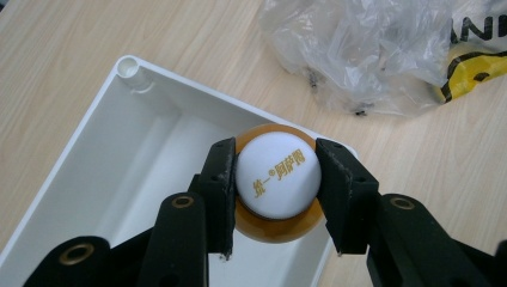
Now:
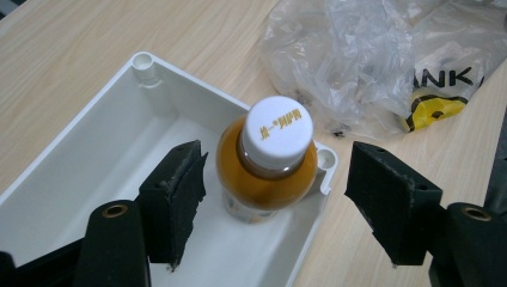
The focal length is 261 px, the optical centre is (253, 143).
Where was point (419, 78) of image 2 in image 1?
[457, 30]
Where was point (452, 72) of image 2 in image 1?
[502, 17]
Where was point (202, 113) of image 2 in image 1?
[204, 111]
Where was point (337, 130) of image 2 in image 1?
[358, 110]
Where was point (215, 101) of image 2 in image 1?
[214, 101]
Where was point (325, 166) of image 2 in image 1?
hidden
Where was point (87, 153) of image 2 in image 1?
[92, 172]
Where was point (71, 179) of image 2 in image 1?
[82, 200]
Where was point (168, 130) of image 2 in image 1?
[172, 130]
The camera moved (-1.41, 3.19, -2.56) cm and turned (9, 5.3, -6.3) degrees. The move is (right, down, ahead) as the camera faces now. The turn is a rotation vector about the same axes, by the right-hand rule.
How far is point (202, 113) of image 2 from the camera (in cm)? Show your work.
In image 1: (204, 111)
Lens distortion: small
Without the rotation = (204, 111) rotated by (-9, -5.3, 6.3) degrees = (181, 145)
Shift in y = 145 - 113 = 32 px
Pixels from centre = 145 - 143 = 2 px
Depth = (focal length * move down - pixels from centre * move ahead) / shift = (261 * 3.19 - 2 * (-2.56)) / 32 = (832.59 - (-5.12)) / 32 = 837.71 / 32 = 26.2 cm
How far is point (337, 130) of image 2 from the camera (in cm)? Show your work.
In image 1: (358, 110)
Lens distortion: small
Without the rotation = (358, 110) rotated by (-9, -5.3, 6.3) degrees = (331, 161)
Shift in y = 161 - 130 = 31 px
Pixels from centre = 161 - 143 = 18 px
Depth = (focal length * move down - pixels from centre * move ahead) / shift = (261 * 3.19 - 18 * (-2.56)) / 31 = (832.59 - (-46.08)) / 31 = 878.67 / 31 = 28.3 cm
